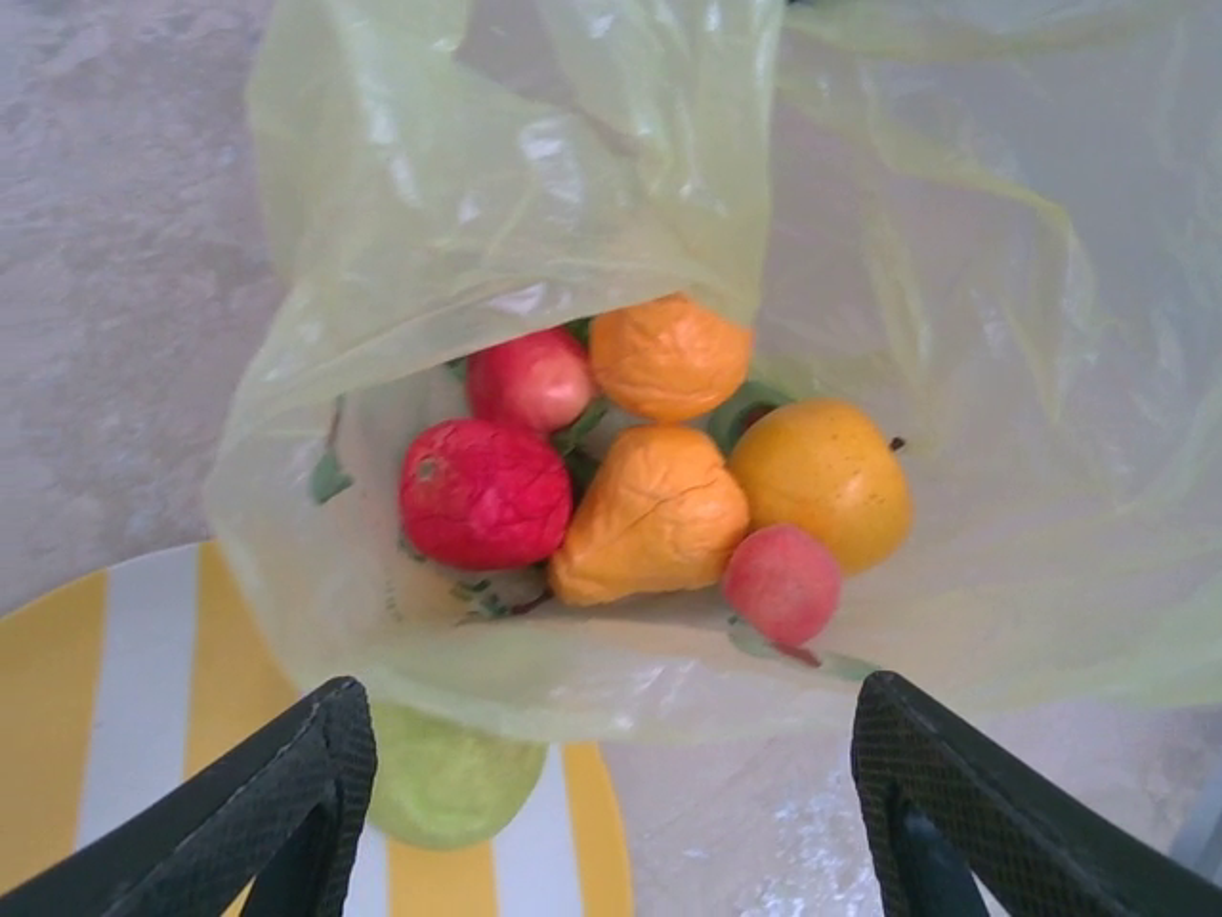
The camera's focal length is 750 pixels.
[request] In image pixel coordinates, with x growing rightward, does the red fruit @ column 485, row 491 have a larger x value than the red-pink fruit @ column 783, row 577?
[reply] No
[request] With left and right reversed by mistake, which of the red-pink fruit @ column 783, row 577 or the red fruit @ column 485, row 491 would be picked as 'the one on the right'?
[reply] The red fruit
